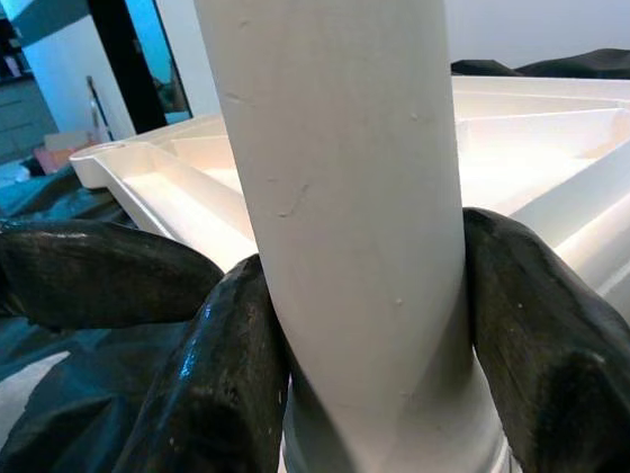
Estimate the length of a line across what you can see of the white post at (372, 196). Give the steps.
Real size ≈ 3.3 cm
Edge pixels: (250, 212), (458, 185)
Size in pixels = √((458 - 250)² + (212 - 185)²) = 210 px
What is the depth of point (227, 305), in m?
0.071
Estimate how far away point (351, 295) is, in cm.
6.8
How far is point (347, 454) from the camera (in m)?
0.079
